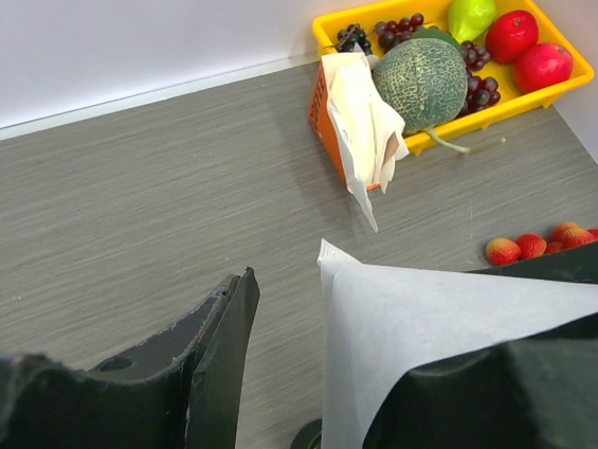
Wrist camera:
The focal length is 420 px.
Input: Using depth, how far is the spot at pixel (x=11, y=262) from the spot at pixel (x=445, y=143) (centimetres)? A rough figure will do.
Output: 56
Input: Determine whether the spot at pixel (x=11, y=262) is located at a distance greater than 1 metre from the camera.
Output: No
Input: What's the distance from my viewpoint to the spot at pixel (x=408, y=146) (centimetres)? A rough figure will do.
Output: 54
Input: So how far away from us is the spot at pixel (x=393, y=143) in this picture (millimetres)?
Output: 486
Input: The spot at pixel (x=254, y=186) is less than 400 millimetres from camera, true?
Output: No
